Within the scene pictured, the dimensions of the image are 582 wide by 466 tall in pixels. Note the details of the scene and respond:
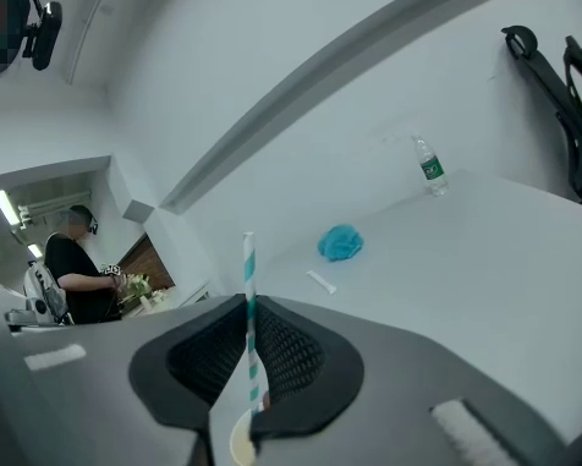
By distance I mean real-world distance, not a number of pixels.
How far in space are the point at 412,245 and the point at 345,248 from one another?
0.665 feet

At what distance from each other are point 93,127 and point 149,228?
1.12m

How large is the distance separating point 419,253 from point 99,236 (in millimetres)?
4353

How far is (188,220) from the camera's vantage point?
1424 millimetres

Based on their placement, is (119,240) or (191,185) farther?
(119,240)

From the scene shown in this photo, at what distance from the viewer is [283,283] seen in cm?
67.8

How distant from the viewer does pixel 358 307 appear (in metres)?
0.38

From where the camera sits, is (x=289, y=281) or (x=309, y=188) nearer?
(x=289, y=281)

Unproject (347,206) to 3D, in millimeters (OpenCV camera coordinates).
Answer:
(299, -136, 965)

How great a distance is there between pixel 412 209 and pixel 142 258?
2.94 meters

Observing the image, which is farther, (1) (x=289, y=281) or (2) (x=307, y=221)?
(2) (x=307, y=221)

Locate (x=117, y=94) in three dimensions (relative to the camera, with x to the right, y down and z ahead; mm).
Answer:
(-1619, -1312, 986)

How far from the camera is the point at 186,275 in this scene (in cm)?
143.7

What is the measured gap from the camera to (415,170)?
31.22 inches

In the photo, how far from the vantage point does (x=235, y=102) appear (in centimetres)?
77.4

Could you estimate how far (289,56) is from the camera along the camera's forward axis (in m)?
0.62

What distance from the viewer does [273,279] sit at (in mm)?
758
